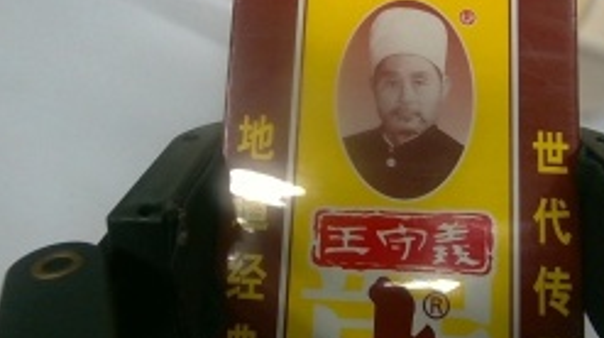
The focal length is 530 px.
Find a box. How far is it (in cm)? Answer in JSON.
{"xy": [404, 253], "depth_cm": 7.3}
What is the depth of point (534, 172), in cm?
7.5
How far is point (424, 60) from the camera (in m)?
0.08
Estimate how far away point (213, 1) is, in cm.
23.8
